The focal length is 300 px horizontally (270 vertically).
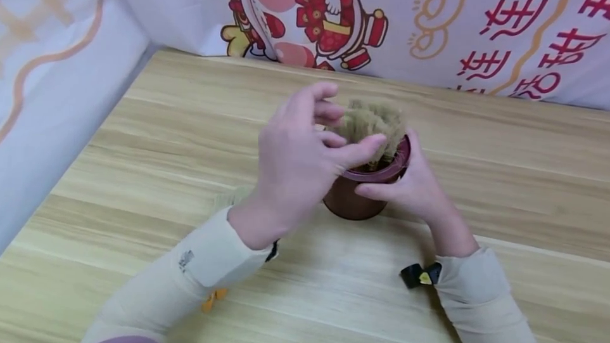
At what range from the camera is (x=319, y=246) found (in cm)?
42.1

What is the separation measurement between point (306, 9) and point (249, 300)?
0.497 m

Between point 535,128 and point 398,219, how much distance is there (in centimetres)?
30.2

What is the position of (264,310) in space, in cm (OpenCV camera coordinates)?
(-5.1, 19.5, 37.7)

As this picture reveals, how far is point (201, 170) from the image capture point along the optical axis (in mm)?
498

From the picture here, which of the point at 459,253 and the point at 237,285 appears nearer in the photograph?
the point at 459,253

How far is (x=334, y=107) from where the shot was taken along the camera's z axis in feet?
0.885

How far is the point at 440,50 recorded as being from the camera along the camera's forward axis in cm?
48.1

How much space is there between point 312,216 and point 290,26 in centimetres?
35.5

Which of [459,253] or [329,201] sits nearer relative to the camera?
[459,253]

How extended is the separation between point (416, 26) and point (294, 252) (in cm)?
40.8

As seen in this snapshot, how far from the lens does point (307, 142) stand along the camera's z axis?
22.4cm

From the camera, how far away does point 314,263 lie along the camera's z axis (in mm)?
407

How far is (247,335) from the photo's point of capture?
362 mm

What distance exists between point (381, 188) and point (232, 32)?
498 millimetres

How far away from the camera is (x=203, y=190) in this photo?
0.473 m

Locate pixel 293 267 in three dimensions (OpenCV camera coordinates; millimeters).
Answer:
(-16, 145, 406)

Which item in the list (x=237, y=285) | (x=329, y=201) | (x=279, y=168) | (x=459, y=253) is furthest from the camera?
(x=329, y=201)

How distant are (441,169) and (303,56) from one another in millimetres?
339

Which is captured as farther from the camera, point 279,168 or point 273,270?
point 273,270

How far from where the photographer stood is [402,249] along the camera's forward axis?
0.411 meters

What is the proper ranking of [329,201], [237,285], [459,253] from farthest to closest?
1. [329,201]
2. [237,285]
3. [459,253]

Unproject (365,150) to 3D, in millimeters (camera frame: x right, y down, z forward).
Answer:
(48, -18, 240)
